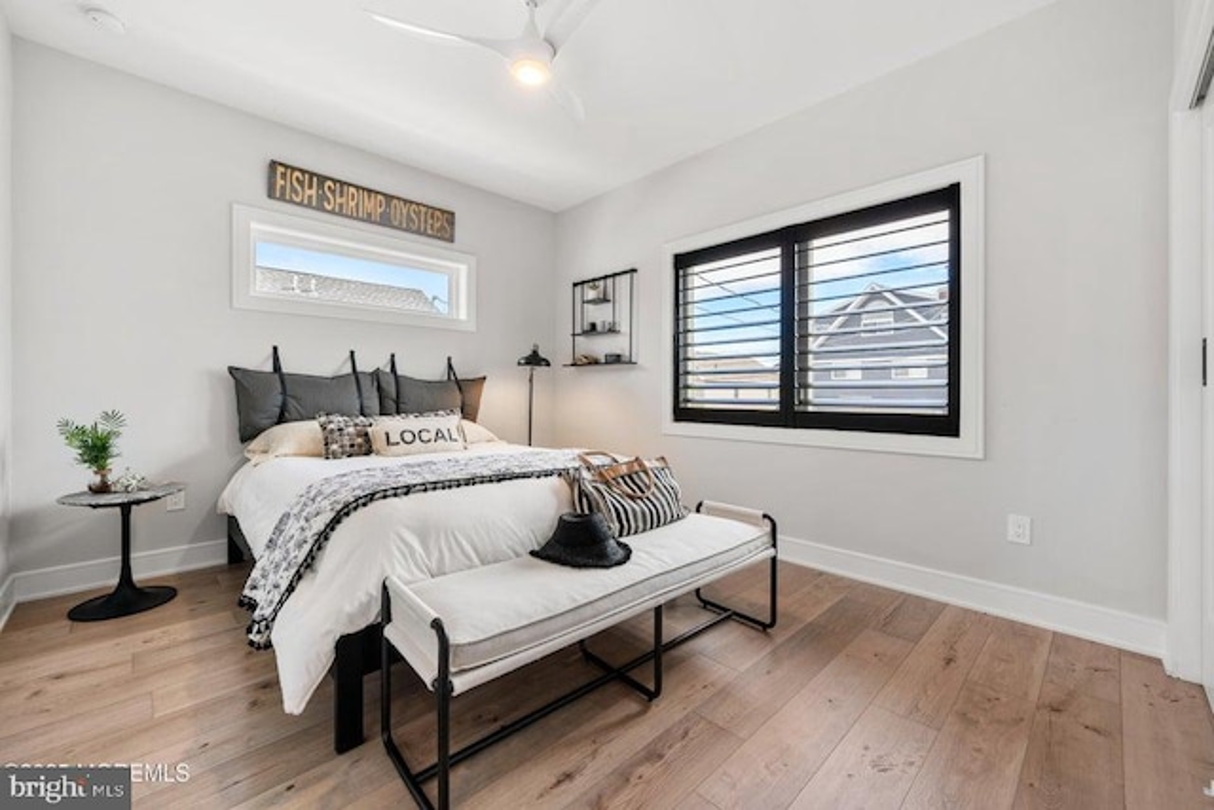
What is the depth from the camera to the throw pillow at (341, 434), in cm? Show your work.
Edges: (317, 422), (372, 422)
Physical size parallel to the image plane ≈ 31.0 cm
Size in the image = 372 - 317 = 55 px
Focal length ≈ 510 px
Depth = focal length * physical size / size in the image = 510 * 31.0 / 55 = 287.5 cm
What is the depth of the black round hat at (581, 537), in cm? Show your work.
Edges: (530, 552), (631, 555)
Physical size parallel to the image plane ≈ 35.0 cm
Size in the image = sqrt((631 - 530)^2 + (555 - 552)^2) = 101 px
Depth = focal length * physical size / size in the image = 510 * 35.0 / 101 = 176.7 cm
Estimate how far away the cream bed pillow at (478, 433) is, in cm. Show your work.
Edges: (462, 429), (502, 441)
Physical size parallel to the image plane ≈ 28.5 cm
Size in the image = sqrt((502 - 462)^2 + (441 - 429)^2) = 42 px
Depth = focal length * physical size / size in the image = 510 * 28.5 / 42 = 346.1 cm
